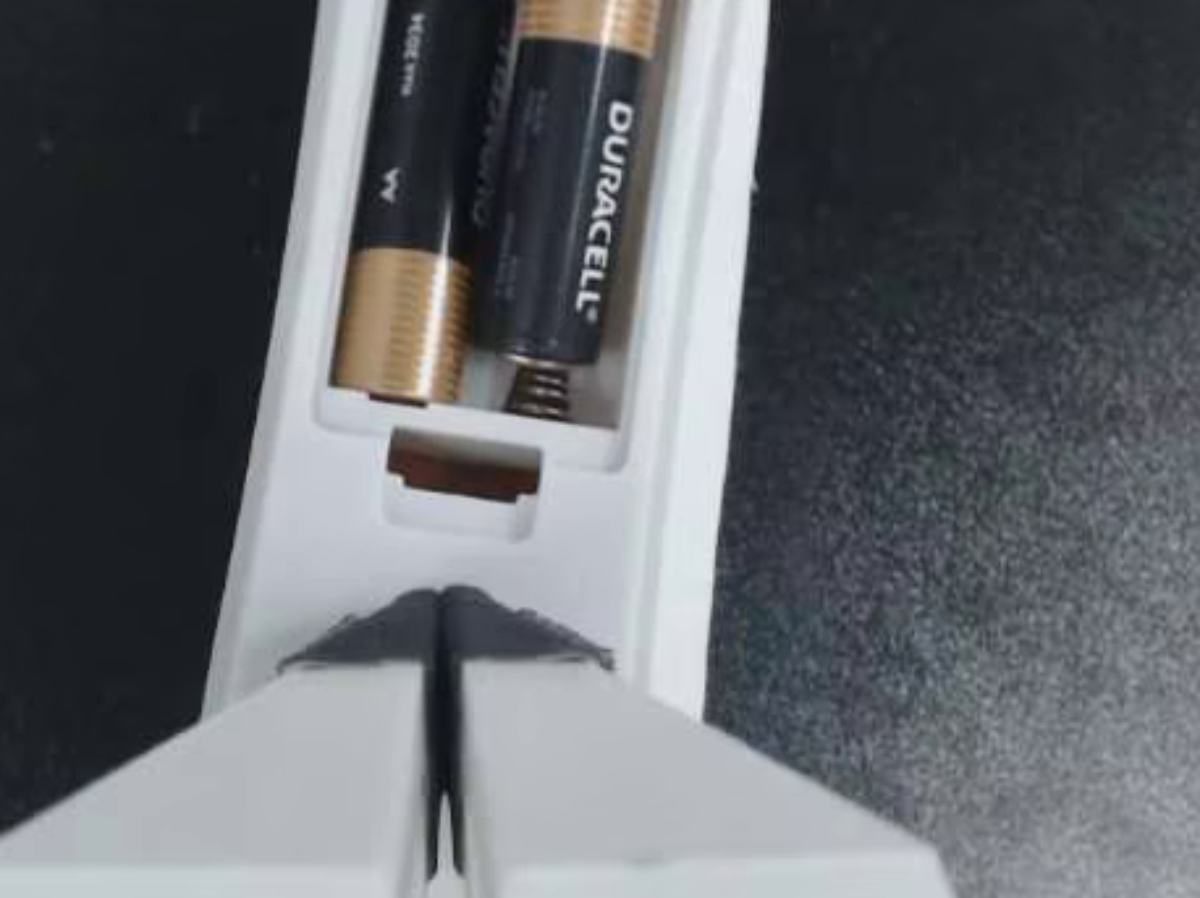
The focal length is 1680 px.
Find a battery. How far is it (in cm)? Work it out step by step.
Position in the image: (444, 69)
Opposite edges: (366, 159), (490, 178)
Size in pixels = sqrt((490 - 366)**2 + (178 - 159)**2) = 125 px
Actual size ~ 1.5 cm
Distance from the camera = focal length * actual size / size in pixels = 1680 * 1.5 / 125 = 20.2 cm
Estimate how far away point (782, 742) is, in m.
0.23
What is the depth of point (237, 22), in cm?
22.5
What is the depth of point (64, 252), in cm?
22.6
